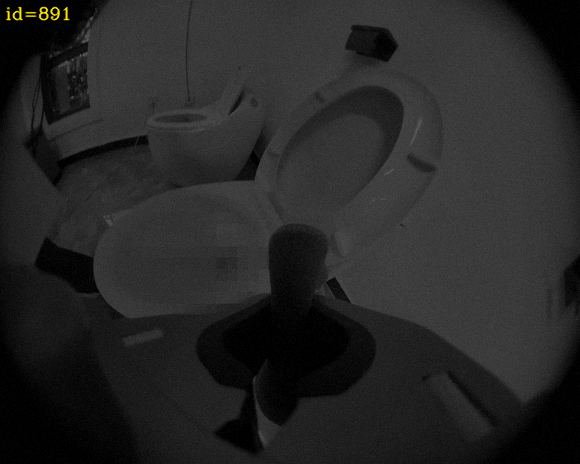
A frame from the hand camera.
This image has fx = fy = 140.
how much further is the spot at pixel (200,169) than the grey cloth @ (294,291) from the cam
Approximately 575 mm
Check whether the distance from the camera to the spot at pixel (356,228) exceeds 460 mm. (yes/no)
No
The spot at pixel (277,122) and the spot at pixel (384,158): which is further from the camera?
The spot at pixel (277,122)
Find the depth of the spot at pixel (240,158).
Approximately 756 mm
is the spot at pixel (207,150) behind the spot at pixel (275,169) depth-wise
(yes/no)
Yes
